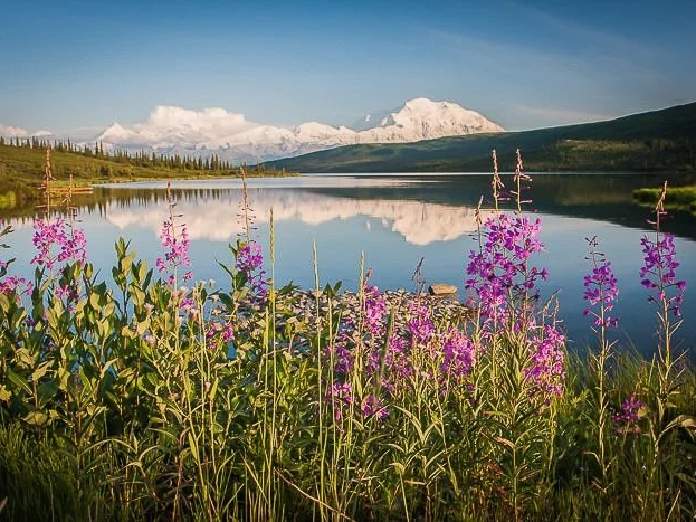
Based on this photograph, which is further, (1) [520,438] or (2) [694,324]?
(2) [694,324]

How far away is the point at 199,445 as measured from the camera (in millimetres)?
4069

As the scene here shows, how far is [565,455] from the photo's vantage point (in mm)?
4981

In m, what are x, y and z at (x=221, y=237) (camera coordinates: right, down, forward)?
(-8.75, -1.62, 40.86)

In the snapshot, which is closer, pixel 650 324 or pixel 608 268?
pixel 608 268

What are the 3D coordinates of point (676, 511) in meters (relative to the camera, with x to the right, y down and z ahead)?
(2.34, 1.79, 4.23)

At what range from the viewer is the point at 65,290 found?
5.84 metres

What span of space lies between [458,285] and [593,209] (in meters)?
42.8

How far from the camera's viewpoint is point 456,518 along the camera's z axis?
3932 millimetres

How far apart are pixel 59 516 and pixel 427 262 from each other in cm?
2591

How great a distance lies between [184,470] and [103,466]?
22.7 inches

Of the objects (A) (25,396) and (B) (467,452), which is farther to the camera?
(A) (25,396)

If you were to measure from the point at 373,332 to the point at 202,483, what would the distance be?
1651 mm

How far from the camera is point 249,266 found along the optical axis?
5469 millimetres

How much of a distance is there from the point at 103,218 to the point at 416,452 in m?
55.0

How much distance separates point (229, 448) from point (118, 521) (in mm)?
943

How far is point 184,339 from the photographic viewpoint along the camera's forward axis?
200 inches

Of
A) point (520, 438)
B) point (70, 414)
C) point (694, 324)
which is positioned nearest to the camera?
point (520, 438)

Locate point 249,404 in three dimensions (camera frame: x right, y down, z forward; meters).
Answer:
(-0.83, 1.21, 4.97)

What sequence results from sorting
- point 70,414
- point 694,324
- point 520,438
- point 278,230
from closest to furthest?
point 520,438 < point 70,414 < point 694,324 < point 278,230

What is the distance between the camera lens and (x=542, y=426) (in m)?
4.85

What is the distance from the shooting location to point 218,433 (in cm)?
443

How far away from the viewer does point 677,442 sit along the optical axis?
465 cm
